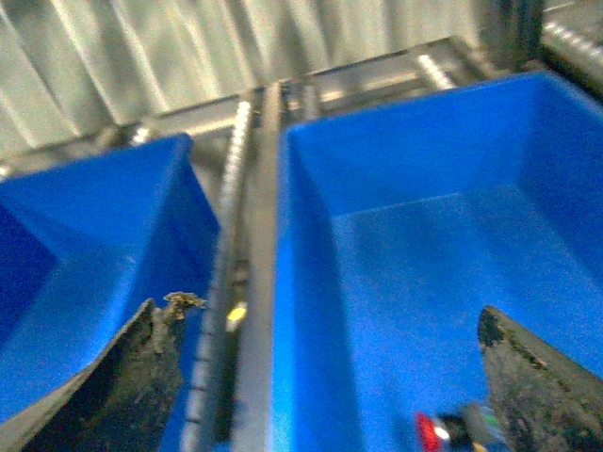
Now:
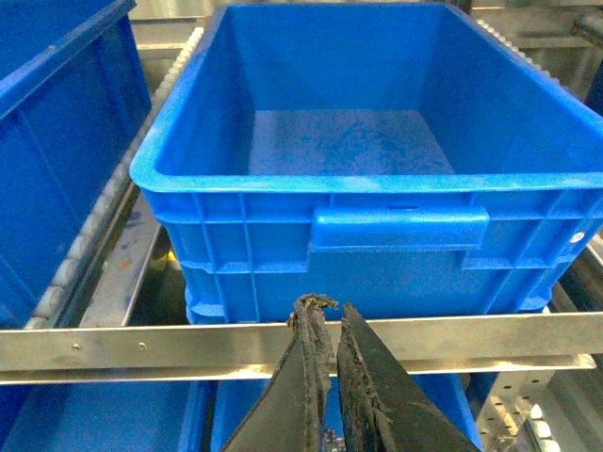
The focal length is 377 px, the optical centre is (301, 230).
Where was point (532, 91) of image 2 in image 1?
out of view
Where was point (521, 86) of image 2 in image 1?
out of view
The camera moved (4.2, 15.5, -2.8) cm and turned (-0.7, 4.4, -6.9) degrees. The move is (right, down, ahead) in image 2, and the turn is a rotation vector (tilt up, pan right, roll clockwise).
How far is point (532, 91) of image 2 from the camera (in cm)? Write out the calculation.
Match in image 1: out of view, so can't triangulate
Estimated depth ≈ 34.3 cm
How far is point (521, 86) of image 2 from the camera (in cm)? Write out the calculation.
Match in image 1: out of view, so can't triangulate
Estimated depth ≈ 35.9 cm
